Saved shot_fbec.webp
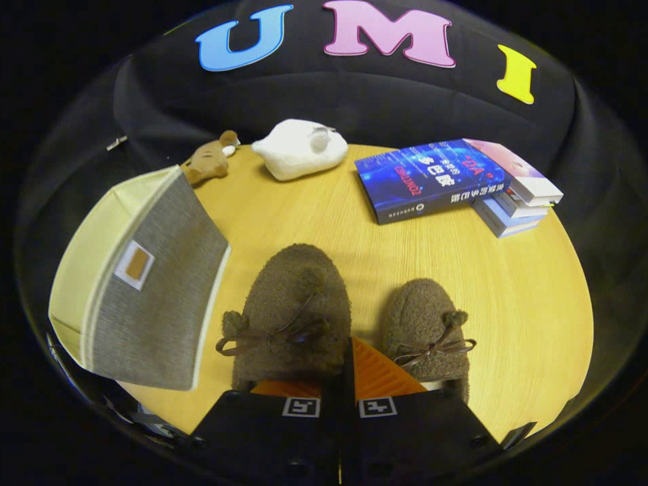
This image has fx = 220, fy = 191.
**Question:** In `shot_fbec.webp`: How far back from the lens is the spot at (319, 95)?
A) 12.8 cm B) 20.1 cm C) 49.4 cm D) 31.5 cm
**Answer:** C) 49.4 cm

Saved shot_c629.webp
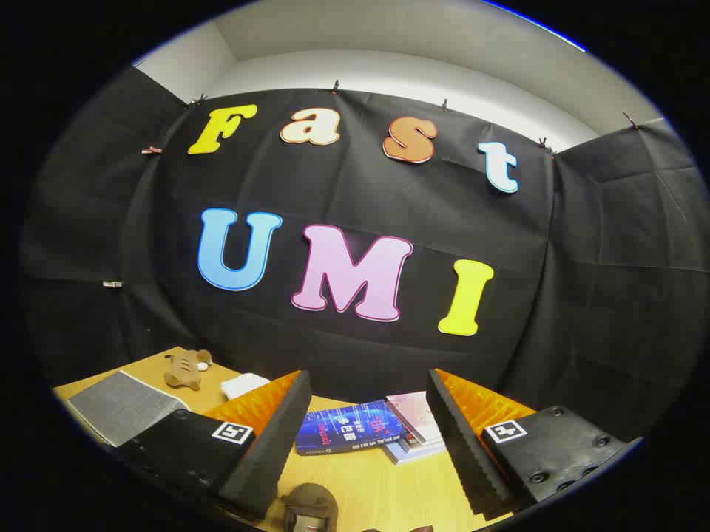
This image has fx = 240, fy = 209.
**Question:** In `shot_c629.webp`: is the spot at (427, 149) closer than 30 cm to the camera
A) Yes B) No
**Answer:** B) No

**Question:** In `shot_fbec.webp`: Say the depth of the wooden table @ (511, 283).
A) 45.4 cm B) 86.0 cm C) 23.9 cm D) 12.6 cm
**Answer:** C) 23.9 cm

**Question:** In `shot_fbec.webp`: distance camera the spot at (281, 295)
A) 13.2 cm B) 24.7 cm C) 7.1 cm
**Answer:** A) 13.2 cm

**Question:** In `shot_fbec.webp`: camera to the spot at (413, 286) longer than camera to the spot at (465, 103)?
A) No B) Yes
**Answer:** A) No

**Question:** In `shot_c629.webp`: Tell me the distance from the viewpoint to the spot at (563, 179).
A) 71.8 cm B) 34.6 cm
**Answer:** A) 71.8 cm

